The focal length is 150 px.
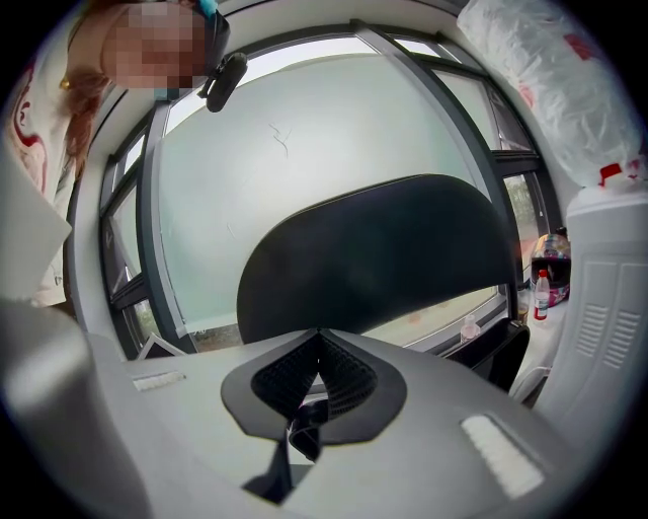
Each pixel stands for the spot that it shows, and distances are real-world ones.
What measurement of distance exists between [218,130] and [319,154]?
56.3cm

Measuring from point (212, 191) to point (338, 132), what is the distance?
0.60 meters

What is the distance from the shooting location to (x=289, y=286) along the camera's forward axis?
0.598 ft

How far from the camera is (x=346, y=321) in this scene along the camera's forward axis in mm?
183

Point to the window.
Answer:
[303, 132]

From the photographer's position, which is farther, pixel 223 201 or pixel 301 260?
pixel 223 201

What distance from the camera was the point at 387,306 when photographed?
7.21 inches

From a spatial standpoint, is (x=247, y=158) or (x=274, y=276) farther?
(x=247, y=158)

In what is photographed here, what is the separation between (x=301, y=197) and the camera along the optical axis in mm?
546

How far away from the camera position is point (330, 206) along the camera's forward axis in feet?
0.58

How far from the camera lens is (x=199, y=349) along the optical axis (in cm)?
60.1

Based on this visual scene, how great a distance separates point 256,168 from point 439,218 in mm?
643

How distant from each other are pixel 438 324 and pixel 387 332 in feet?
0.81

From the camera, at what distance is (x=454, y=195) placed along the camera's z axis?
0.16 meters

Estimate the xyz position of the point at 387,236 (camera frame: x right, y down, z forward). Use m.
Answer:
(0.079, -0.022, 0.178)

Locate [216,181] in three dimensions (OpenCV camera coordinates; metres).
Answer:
(-0.467, -0.321, 0.562)

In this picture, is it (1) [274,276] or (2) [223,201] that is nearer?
(1) [274,276]

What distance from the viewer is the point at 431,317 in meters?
0.56
